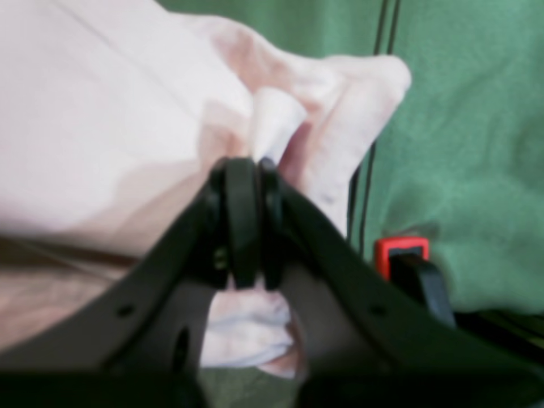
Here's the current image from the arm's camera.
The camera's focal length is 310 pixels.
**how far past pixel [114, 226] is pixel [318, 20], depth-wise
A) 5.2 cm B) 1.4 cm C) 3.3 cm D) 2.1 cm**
C) 3.3 cm

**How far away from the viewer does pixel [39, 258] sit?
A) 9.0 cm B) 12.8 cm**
B) 12.8 cm

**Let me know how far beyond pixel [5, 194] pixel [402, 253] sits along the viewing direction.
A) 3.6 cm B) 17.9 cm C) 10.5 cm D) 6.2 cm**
D) 6.2 cm

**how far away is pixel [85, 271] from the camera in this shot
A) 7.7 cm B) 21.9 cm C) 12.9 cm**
C) 12.9 cm

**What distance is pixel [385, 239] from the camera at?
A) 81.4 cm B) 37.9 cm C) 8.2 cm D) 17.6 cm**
D) 17.6 cm

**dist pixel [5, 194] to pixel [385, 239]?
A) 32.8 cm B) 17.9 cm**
B) 17.9 cm

